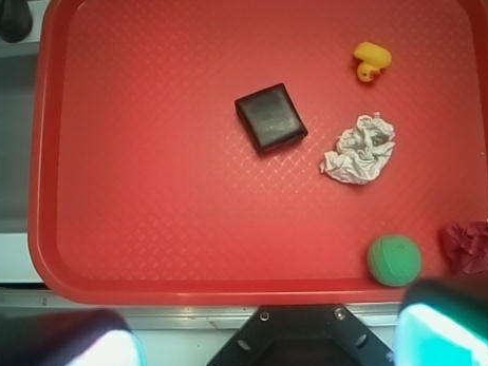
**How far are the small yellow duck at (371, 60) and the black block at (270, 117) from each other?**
Around 4.2 inches.

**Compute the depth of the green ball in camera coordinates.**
Around 11.1 inches.

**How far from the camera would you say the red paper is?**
Around 11.4 inches.

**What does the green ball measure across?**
Around 1.8 inches.

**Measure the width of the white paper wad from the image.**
Around 2.6 inches.

